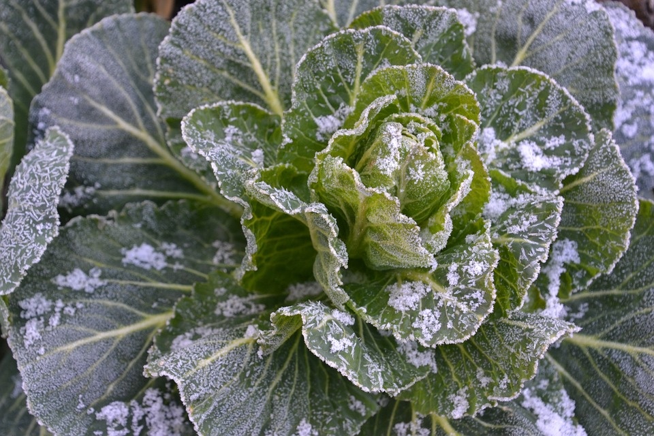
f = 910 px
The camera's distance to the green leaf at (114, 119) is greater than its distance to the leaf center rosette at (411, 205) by 12.2 centimeters.
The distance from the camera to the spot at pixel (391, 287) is 54.1 centimeters.
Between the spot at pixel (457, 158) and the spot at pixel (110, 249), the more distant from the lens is the spot at pixel (110, 249).
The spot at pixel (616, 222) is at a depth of 55.6 centimeters.
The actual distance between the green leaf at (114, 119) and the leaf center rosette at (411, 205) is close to 23.7 centimeters.
